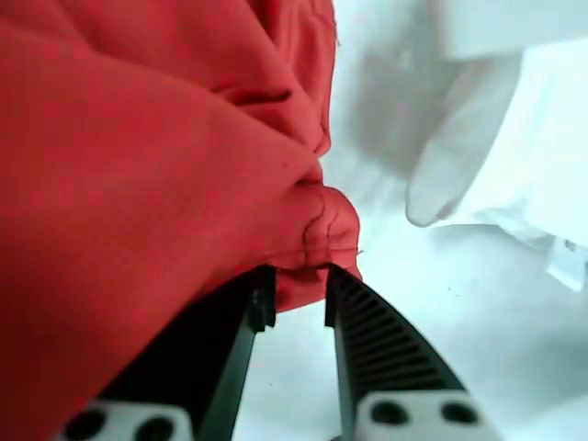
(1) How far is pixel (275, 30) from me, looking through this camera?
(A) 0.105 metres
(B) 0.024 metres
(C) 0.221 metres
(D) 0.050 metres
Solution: A
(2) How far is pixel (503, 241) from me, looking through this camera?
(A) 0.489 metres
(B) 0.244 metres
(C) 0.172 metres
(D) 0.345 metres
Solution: C
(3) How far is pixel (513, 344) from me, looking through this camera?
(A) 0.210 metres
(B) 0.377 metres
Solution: A
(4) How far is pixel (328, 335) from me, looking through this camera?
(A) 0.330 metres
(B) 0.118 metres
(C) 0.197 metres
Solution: C
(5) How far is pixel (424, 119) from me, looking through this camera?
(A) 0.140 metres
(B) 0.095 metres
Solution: A
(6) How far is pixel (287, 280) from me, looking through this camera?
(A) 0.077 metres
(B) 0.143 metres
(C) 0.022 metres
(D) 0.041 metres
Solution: B
